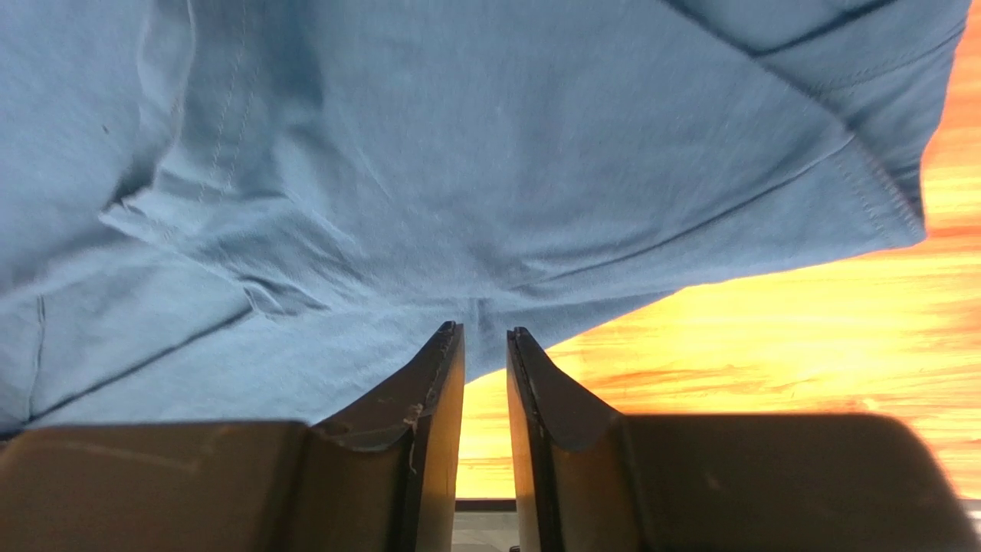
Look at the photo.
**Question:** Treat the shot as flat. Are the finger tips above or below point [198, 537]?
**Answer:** Above.

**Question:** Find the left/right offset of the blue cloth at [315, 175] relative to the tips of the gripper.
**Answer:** Left 6.6 cm.

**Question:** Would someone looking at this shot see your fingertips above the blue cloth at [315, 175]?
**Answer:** No.

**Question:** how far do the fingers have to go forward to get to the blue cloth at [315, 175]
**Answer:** Around 7.2 cm.

